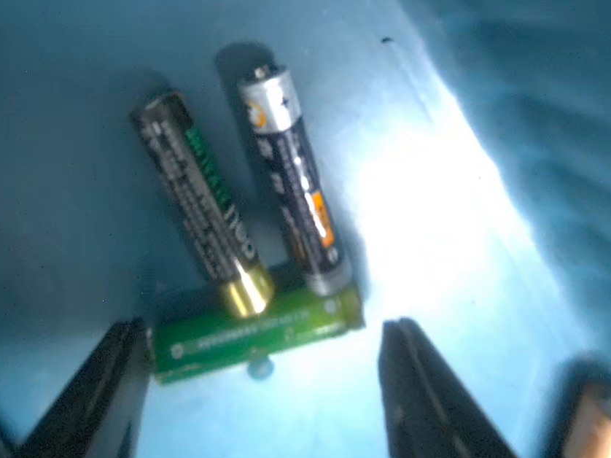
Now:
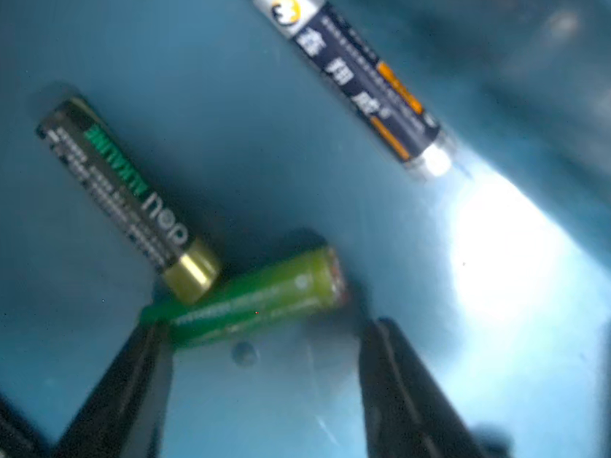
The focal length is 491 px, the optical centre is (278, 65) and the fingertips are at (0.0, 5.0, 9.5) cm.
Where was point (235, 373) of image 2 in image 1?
[249, 386]
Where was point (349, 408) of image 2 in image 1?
[352, 426]
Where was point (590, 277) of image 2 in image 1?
[560, 323]
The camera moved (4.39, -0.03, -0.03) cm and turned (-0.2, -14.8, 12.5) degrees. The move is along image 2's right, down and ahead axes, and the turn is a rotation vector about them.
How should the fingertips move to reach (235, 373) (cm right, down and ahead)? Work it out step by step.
Match in image 1: (249, 386)
Lens distortion: small
Corrected for the turn = (249, 386) rotated by (0.2, 14.8, -12.5) degrees = (450, 380)
Parallax in x = 450 − 235 = 215 px
Pixels from centre = 450 − 278 = 172 px
Depth = (focal length × move right − pixels from centre × move ahead) / parallax = (491 × 4.39 − 172 × (-0.03)) / 215 = (2155.49 − (-5.16)) / 215 = 2160.65 / 215 = 10.0 cm
Right of the camera ≈ -0.9 cm
Down from the camera ≈ 5.8 cm
Offset = (right, down, depth) − fingertips = (-0.9, 5.8, 10.0) − (0.0, 5.0, 9.5) = (-0.9, 0.8, 0.5) cm
Would closing now pinch that exact spot? maybe
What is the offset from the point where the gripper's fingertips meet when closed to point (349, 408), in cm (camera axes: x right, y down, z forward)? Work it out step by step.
Match in image 1: (352, 426)
Lens distortion: small
Corrected for the turn = (352, 426) rotated by (0.2, 14.8, -12.5) degrees = (576, 418)
Parallax in x = 576 − 349 = 227 px
Pixels from centre = 576 − 278 = 298 px
Depth = (focal length × move right − pixels from centre × move ahead) / parallax = (491 × 4.39 − 298 × (-0.03)) / 227 = (2155.49 − (-8.94)) / 227 = 2164.43 / 227 = 9.5 cm
Right of the camera ≈ 1.4 cm
Down from the camera ≈ 6.3 cm
Offset = (right, down, depth) − fingertips = (1.4, 6.3, 9.5) − (0.0, 5.0, 9.5) = (1.4, 1.3, 0.0) cm
Would closing now pinch that exact spot? maybe
